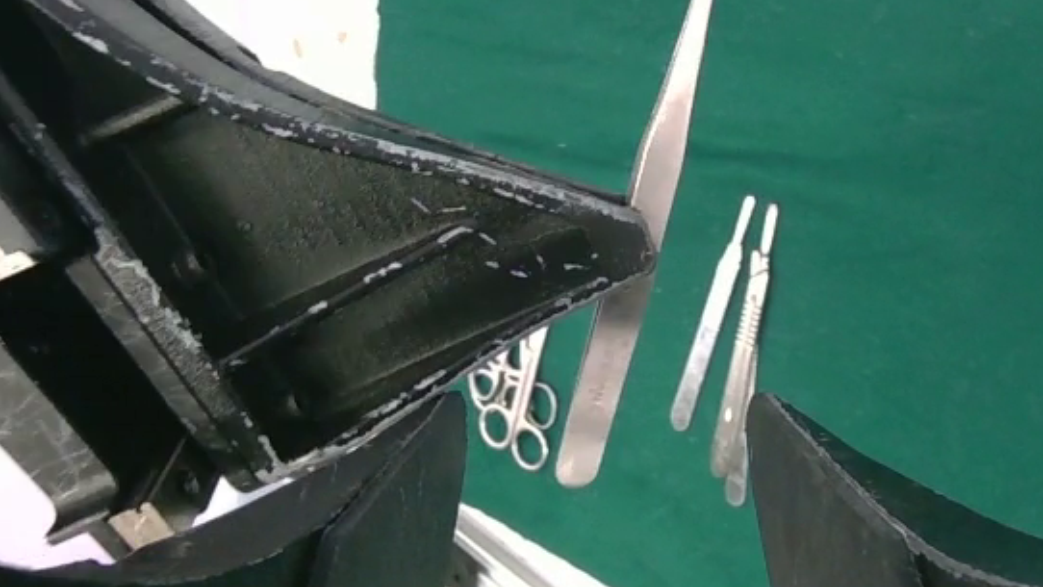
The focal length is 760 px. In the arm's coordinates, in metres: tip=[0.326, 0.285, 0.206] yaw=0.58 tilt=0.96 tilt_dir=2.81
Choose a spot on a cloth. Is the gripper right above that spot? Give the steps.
Cloth: at (966, 110)
Spot straight below the gripper: (929, 303)
Error right in the image ≈ 0.011 m
Error up in the image ≈ 0.071 m
Image right, in the arm's axes = (cos(yaw), sin(yaw)) = (cos(0.58), sin(0.58)) = (0.836, 0.548)
Image up, in the arm's axes = (-sin(yaw), cos(yaw)) = (-0.548, 0.836)
Move = error right × image right + error up × image up = 0.011 × (0.836, 0.548) + 0.071 × (-0.548, 0.836) = (-0.030, 0.065) m
New position = tip + move = (0.326, 0.285) + (-0.030, 0.065) = (0.296, 0.350) m
Distance to move = √((-0.030)² + 0.065²) = 0.072 m
Lined up (within 0.02 m)? 0.072 ≥ 0.02, so no
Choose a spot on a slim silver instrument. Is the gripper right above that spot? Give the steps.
Slim silver instrument: at (732, 260)
Spot straight below the gripper: (929, 303)
Error right in the image ≈ -0.087 m
Error up in the image ≈ 0.011 m
Image right, in the arm's axes = (cos(yaw), sin(yaw)) = (cos(0.58), sin(0.58)) = (0.836, 0.548)
Image up, in the arm's axes = (-sin(yaw), cos(yaw)) = (-0.548, 0.836)
Move = error right × image right + error up × image up = -0.087 × (0.836, 0.548) + 0.011 × (-0.548, 0.836) = (-0.079, -0.038) m
New position = tip + move = (0.326, 0.285) + (-0.079, -0.038) = (0.247, 0.247) m
Distance to move = √((-0.079)² + (-0.038)²) = 0.088 m
Lined up (within 0.02 m)? 0.088 ≥ 0.02, so no
